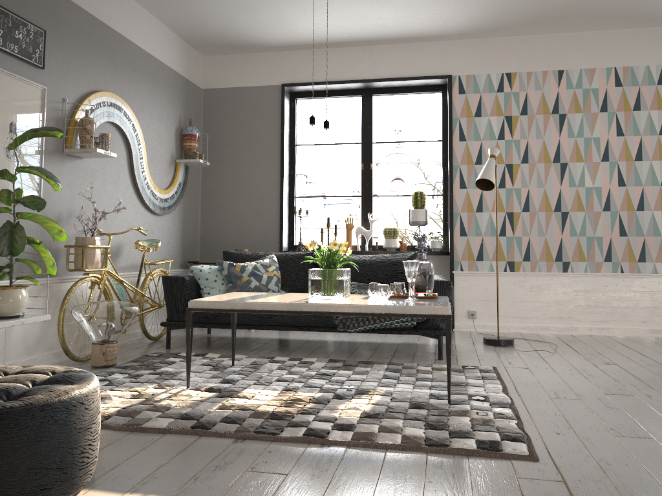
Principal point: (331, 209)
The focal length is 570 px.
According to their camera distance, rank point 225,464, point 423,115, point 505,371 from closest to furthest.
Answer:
1. point 225,464
2. point 505,371
3. point 423,115

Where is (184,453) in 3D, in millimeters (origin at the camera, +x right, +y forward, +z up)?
(-570, 2227, -951)

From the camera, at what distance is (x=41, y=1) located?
390 cm

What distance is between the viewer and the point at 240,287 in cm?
468

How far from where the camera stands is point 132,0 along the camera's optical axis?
5054mm

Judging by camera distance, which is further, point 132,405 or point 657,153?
point 657,153

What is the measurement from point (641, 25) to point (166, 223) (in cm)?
502

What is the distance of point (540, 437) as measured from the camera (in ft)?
7.99

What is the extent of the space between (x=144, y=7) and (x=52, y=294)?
8.98 ft

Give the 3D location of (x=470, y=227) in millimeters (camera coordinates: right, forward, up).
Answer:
(1414, 5807, -190)

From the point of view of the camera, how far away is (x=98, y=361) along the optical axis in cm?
380

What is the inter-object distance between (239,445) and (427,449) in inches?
29.6

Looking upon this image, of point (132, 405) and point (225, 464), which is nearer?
point (225, 464)

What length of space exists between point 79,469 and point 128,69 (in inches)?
153

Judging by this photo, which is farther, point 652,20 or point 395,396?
point 652,20

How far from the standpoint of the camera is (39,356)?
3.84 m

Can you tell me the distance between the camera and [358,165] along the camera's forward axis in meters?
37.6

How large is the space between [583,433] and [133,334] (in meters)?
3.77

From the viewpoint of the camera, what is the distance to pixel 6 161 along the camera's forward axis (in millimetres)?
3552

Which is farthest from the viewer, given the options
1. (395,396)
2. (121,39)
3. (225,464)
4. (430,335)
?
(121,39)

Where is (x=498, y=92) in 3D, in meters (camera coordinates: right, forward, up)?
(1.72, 5.85, 1.20)

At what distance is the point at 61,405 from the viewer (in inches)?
69.0

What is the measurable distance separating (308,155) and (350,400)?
117 feet
